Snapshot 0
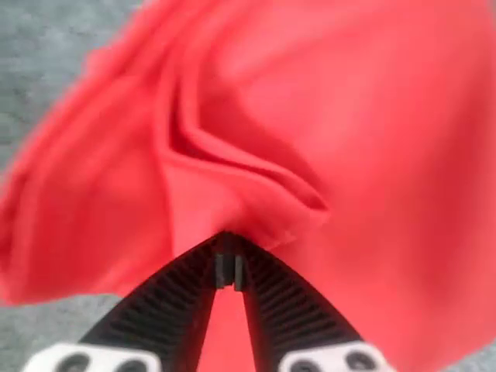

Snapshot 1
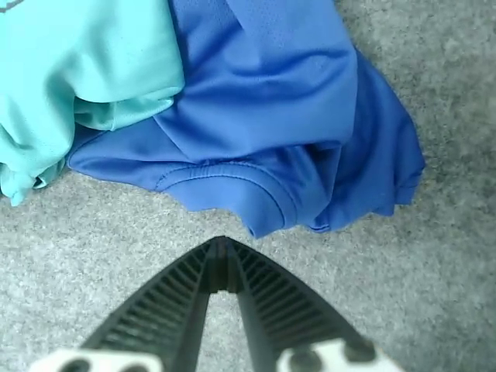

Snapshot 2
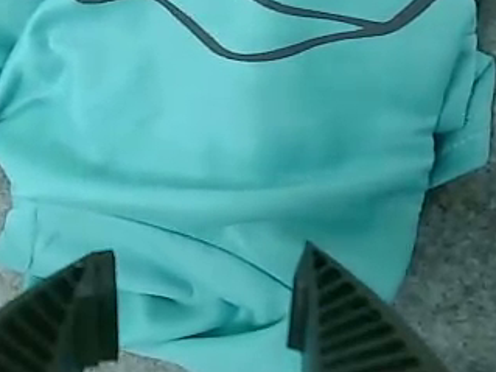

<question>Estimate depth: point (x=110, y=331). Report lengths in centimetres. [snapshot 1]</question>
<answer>8.5 centimeters</answer>
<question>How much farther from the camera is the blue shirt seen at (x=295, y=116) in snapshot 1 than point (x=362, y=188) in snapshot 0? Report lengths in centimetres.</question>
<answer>3.0 centimeters</answer>
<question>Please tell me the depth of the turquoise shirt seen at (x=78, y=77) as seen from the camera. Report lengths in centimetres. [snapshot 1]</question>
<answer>15.8 centimeters</answer>
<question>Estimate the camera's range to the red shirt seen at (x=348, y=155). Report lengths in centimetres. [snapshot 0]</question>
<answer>12.3 centimeters</answer>
